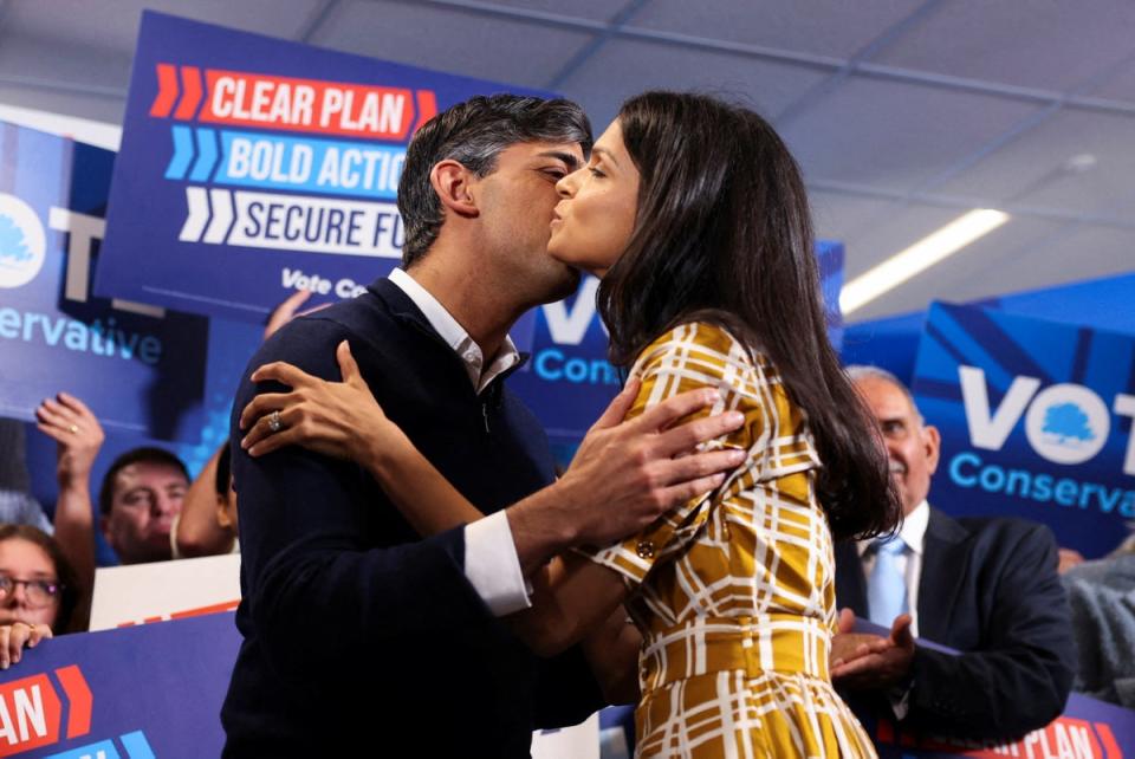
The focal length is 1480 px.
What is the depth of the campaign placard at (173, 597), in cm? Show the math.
Opposite edges: (91, 601), (239, 585)
Physical span ≈ 29.6 cm
Apparent span = √((239 − 91)² + (601 − 585)²) = 149 px
Distance = focal length × physical span ÷ apparent span = 1480 × 29.6 ÷ 149 = 294.0 cm
